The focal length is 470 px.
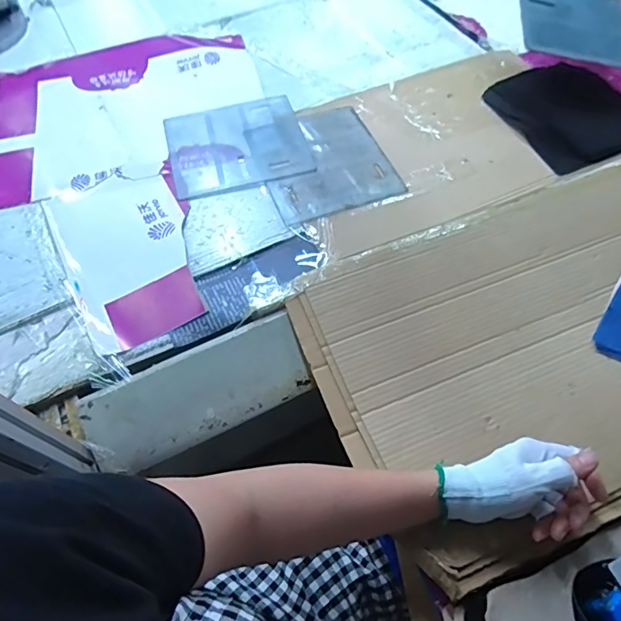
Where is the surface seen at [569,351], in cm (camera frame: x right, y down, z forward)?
(30.6, 4.8, 55.1)

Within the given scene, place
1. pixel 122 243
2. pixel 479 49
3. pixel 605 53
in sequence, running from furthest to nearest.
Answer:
pixel 479 49, pixel 605 53, pixel 122 243

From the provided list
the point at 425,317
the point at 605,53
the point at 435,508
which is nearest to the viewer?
the point at 435,508

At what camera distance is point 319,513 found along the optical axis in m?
0.383

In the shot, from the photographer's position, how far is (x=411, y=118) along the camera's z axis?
786 millimetres

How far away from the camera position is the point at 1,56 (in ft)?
3.136

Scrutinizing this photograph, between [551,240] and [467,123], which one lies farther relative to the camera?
[467,123]

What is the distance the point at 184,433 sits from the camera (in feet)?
1.787

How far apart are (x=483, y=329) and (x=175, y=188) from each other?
0.492m

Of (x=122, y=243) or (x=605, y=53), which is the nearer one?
(x=122, y=243)

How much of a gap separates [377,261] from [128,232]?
354 millimetres

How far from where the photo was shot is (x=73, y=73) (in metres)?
0.869

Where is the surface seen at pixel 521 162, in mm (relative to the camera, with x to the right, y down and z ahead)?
(334, -234, 736)

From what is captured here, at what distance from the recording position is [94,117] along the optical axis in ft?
2.636

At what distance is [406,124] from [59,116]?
0.593m

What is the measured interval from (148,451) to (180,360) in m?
0.109

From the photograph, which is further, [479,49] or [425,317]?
[479,49]

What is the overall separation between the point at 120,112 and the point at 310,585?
79.0cm

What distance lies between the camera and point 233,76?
86.2 centimetres

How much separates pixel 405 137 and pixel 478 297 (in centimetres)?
32.5

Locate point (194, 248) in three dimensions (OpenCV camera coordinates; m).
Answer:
(-0.163, -0.087, 0.657)

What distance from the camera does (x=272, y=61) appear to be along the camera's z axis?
897mm

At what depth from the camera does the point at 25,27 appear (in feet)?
3.284
